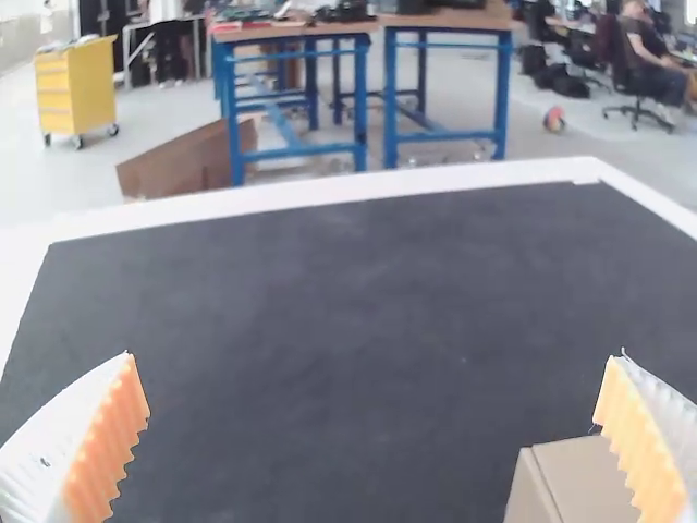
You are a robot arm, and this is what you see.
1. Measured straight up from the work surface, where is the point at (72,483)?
272 millimetres
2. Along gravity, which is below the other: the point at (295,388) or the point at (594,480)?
the point at (295,388)
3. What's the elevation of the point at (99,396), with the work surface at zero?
271 millimetres
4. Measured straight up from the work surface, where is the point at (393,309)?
0 millimetres
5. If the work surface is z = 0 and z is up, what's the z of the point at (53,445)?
273 millimetres
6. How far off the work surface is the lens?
344 millimetres
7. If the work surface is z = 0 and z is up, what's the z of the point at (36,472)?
274 millimetres
